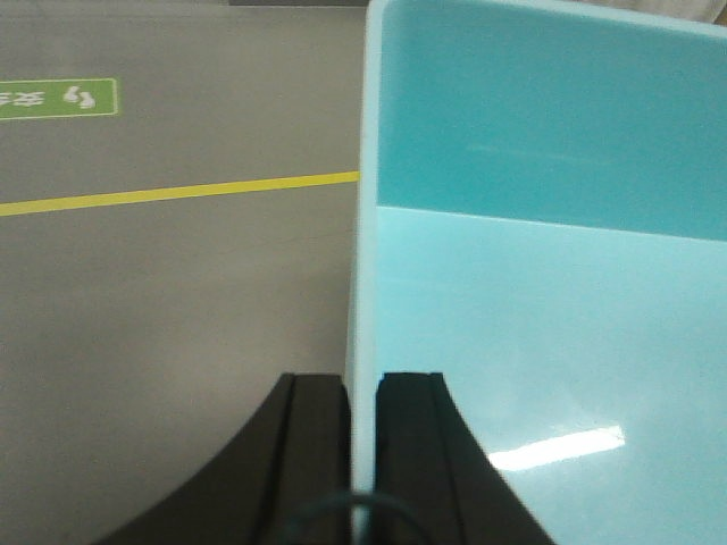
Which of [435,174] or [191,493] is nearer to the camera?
[191,493]

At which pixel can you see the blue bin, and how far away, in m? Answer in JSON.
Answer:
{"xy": [545, 319], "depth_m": 0.231}

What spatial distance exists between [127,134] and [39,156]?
0.28 metres

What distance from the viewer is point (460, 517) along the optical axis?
0.07 meters

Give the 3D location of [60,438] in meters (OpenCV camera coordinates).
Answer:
(-0.583, 0.386, 1.145)

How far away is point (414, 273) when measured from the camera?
0.24 m

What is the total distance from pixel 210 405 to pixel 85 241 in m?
0.61

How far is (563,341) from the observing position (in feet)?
0.75

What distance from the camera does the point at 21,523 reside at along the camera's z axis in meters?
1.04

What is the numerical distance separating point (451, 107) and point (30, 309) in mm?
1416

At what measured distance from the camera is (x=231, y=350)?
1.33 metres

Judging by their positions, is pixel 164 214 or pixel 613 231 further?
pixel 164 214

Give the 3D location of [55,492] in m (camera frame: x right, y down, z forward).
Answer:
(-0.560, 0.465, 1.077)

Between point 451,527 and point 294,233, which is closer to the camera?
point 451,527

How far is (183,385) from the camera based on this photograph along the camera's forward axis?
1267mm

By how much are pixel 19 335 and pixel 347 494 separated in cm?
143.2

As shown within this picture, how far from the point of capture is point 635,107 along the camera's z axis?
226 millimetres

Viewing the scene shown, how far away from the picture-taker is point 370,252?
0.13m
